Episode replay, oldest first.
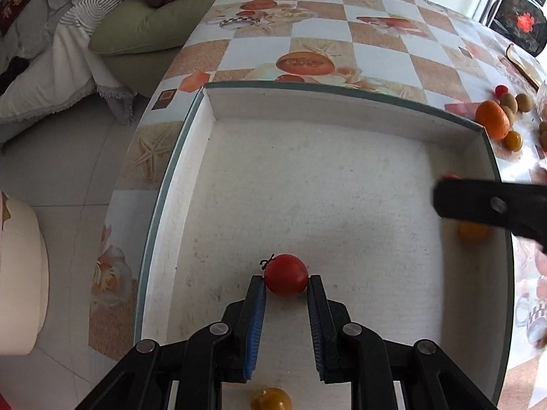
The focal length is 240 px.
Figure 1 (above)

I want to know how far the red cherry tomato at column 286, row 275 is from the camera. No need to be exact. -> 11 cm
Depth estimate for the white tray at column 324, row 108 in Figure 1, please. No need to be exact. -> 15 cm
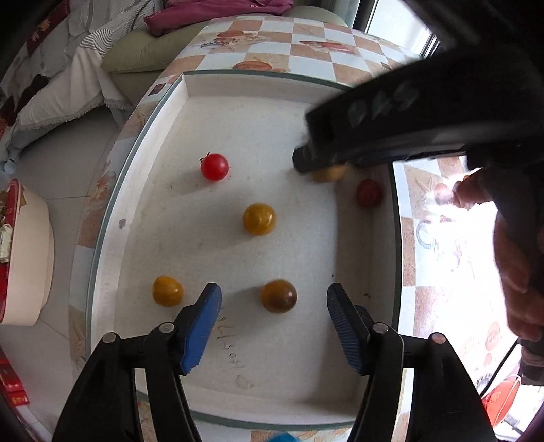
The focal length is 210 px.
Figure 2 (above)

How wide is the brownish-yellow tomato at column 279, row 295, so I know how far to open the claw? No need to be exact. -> 2 cm
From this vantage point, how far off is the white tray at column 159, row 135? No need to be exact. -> 16 cm
